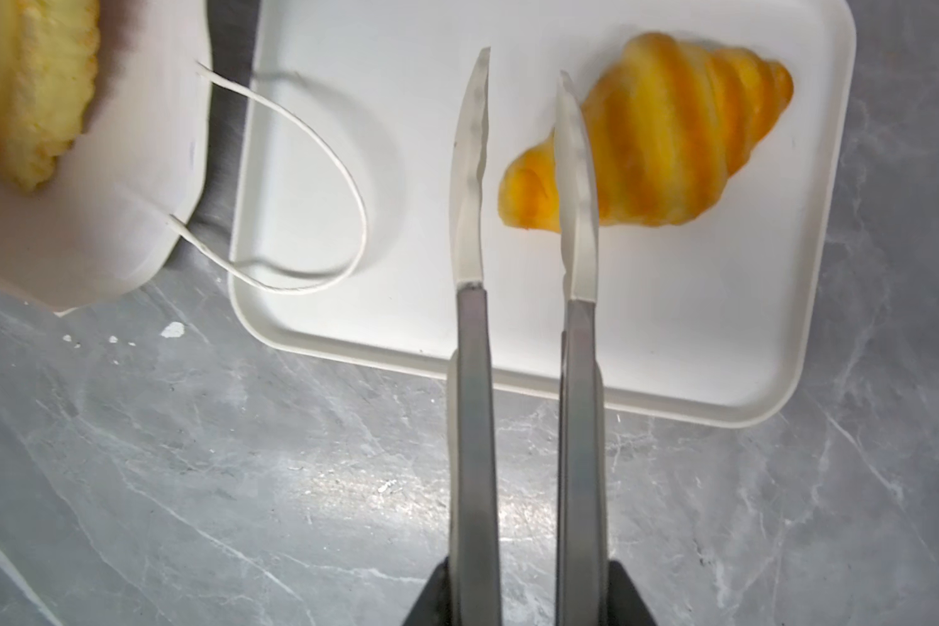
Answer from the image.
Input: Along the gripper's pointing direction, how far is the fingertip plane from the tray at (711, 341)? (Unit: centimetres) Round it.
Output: 15 centimeters
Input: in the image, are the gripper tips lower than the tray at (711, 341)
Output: yes
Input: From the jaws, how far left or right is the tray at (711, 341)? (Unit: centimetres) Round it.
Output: 10 centimeters to the right
